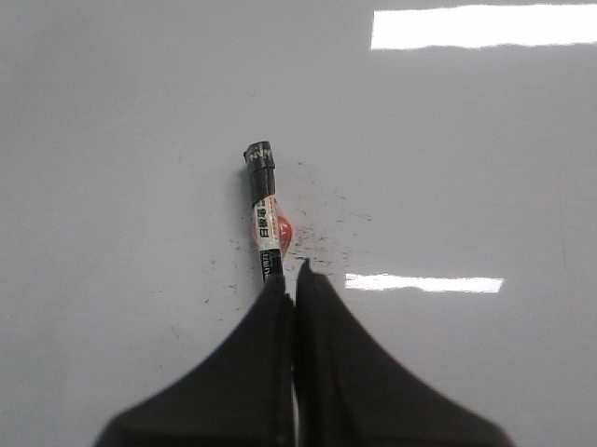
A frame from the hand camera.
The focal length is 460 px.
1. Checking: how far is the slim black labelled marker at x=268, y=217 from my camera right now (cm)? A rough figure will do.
32 cm
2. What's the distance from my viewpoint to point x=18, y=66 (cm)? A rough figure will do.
39 cm
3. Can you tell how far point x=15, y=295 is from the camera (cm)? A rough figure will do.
34 cm
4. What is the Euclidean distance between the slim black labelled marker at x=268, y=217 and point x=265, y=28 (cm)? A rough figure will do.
17 cm
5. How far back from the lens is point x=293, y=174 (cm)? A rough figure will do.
36 cm
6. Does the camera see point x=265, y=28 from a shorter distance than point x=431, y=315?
nope
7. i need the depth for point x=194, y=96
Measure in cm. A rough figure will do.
37 cm
